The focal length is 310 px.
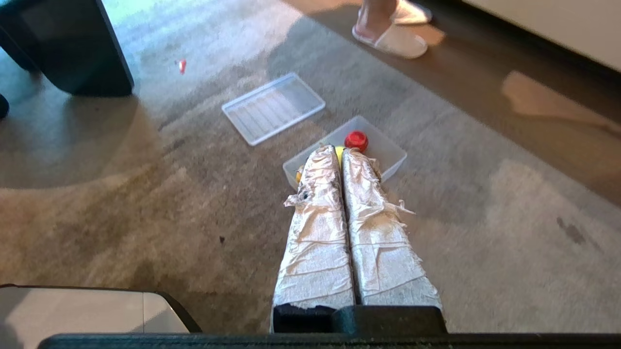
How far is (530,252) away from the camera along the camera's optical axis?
28.93 inches

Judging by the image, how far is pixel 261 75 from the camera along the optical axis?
105.4 cm

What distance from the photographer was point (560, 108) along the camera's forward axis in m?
0.998

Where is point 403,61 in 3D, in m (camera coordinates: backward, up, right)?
(-1.107, 0.410, 0.330)

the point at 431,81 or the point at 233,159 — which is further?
the point at 431,81

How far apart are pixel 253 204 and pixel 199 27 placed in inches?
32.31

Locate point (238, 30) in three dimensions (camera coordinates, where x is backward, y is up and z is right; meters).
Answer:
(-1.192, 0.561, -0.277)

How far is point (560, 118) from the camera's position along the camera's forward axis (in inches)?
38.44

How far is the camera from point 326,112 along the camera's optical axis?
966 millimetres

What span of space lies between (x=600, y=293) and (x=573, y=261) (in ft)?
0.248

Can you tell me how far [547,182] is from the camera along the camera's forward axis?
2.762 ft

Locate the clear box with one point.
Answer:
[393,152]

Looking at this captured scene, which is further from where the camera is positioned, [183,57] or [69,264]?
[183,57]

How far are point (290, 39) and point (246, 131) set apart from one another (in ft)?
1.538

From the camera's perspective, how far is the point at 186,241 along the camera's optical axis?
0.741 metres

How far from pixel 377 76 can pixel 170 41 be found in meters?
0.773

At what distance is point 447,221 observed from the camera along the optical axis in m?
0.774

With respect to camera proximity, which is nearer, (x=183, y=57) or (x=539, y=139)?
(x=539, y=139)

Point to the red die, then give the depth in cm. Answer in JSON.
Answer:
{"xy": [356, 141], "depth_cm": 83.9}
